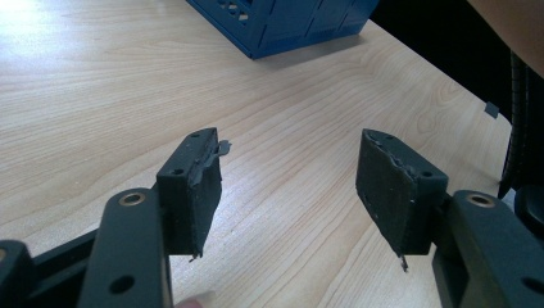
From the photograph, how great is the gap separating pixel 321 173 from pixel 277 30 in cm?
16.2

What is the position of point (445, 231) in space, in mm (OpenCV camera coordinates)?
(46, 21, 73)

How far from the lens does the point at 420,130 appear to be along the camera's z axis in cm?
32.7

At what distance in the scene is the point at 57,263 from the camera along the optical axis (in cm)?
6.3

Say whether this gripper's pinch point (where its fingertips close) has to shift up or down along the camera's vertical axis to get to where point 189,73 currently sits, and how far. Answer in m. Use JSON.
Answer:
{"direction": "up", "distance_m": 0.074}

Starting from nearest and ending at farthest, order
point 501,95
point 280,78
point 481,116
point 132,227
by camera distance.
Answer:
point 132,227 < point 280,78 < point 481,116 < point 501,95

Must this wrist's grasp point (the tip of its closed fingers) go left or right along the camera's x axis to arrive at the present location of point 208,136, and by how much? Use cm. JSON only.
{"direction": "left", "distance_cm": 3.2}

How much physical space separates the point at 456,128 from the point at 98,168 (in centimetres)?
39.8

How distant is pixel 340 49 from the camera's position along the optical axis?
392mm

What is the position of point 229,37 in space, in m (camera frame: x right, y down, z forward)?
(-0.047, -0.127, 0.305)

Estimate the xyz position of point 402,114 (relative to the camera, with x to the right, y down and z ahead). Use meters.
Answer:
(0.157, -0.047, 0.336)

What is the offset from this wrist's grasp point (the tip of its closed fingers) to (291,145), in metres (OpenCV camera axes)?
(0.007, -0.009, 0.124)

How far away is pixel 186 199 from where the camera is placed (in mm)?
77

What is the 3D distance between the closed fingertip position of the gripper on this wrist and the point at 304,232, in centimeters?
9.2

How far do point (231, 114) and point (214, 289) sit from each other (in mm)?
136

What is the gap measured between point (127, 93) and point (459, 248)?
22.2 cm

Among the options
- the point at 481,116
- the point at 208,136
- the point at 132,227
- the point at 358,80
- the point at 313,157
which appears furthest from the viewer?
the point at 481,116

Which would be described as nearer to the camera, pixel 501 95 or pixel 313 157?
pixel 313 157

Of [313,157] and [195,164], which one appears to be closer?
[195,164]

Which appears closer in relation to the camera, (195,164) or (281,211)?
(195,164)

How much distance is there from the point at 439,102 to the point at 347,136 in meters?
0.217

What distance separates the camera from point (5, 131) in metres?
0.161

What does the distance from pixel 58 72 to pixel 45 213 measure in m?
0.113

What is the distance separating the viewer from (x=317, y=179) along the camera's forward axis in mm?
222

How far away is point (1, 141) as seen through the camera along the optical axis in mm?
157

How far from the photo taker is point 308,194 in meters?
0.209

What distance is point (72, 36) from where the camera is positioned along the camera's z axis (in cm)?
22.6
